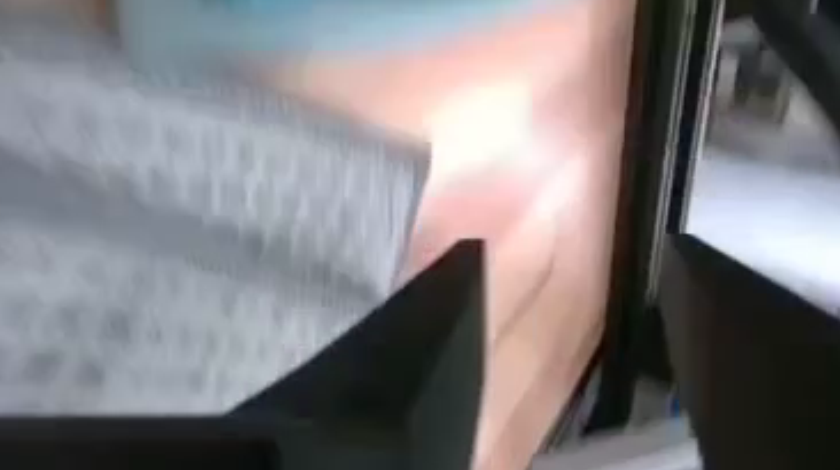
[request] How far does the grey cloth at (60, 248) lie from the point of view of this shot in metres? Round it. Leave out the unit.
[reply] 0.10
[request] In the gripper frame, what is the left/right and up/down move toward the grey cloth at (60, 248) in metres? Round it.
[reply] left: 0.07, then up: 0.01
